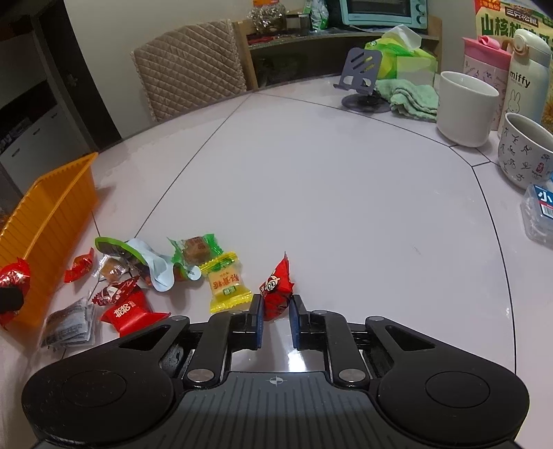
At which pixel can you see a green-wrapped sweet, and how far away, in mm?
(194, 250), 203 mm

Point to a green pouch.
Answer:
(138,259)

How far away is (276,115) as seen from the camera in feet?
1.243

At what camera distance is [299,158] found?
0.944 ft

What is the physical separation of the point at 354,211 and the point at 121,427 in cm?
22.3

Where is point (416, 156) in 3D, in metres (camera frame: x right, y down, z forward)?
(0.163, -0.096, 0.259)

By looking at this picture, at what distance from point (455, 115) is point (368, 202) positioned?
180 millimetres

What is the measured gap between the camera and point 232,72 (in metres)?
0.887

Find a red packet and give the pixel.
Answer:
(130,312)

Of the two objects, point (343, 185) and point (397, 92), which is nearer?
point (343, 185)

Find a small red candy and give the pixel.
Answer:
[277, 290]

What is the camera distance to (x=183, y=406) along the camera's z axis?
0.045 meters

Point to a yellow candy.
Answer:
(226, 283)

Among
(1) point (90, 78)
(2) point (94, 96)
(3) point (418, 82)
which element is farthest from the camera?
(2) point (94, 96)

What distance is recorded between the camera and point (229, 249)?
221 millimetres

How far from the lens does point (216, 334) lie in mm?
78

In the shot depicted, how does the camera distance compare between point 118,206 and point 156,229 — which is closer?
point 156,229

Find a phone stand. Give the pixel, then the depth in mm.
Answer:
(361, 79), 313 mm

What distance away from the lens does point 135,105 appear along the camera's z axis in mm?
1084

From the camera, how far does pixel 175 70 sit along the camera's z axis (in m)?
0.831

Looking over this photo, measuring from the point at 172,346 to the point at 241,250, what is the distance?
0.150 meters

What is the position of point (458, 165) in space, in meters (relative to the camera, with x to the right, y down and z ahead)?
(0.213, -0.086, 0.239)

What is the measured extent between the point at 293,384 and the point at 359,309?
0.125 metres
